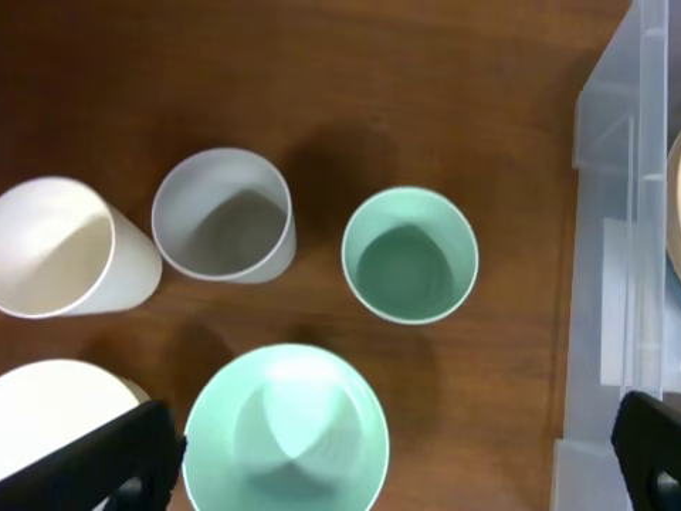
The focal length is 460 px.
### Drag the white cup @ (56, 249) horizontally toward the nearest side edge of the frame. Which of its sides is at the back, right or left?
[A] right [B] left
[A]

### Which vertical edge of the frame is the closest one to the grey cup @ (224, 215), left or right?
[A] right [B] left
[B]

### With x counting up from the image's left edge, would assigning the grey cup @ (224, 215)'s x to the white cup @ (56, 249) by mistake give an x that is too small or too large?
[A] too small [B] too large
[B]

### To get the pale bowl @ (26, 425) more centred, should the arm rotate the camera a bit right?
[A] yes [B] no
[B]

